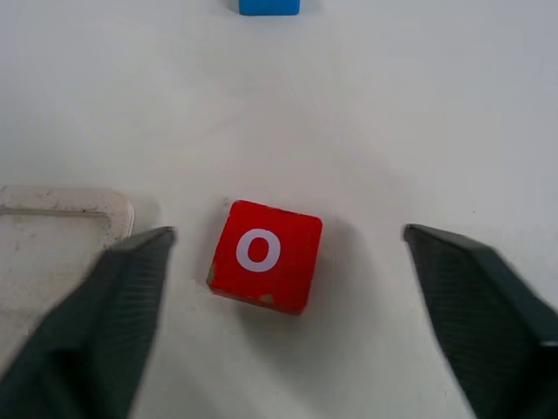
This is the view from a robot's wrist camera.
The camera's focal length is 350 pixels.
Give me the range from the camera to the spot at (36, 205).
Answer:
128 millimetres
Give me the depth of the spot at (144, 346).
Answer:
78 millimetres
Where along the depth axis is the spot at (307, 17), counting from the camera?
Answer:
179 millimetres
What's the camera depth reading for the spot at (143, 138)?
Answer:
148 millimetres
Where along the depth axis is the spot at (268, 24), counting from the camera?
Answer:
178 millimetres
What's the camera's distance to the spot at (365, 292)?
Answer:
120 millimetres
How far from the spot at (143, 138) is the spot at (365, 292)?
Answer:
110 millimetres
